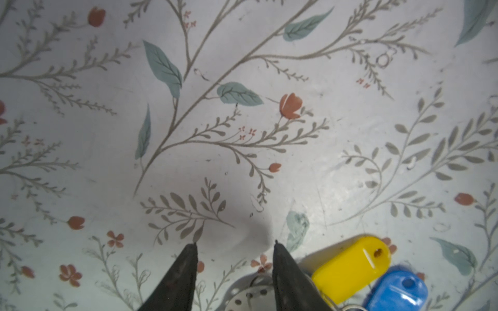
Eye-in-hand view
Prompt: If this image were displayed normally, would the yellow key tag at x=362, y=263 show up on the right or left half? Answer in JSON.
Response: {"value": "right"}

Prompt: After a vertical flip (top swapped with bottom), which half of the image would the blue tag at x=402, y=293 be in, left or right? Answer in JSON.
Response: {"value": "right"}

